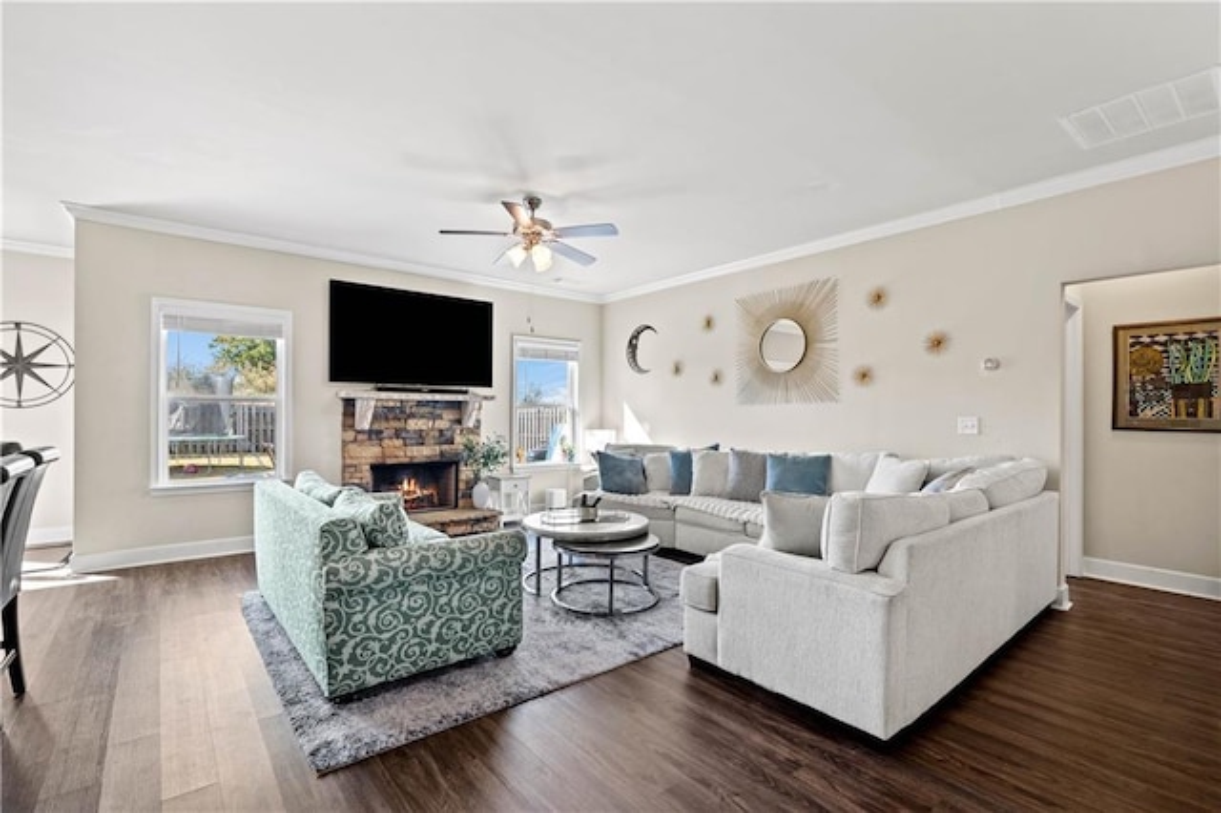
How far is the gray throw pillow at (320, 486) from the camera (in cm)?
342.8
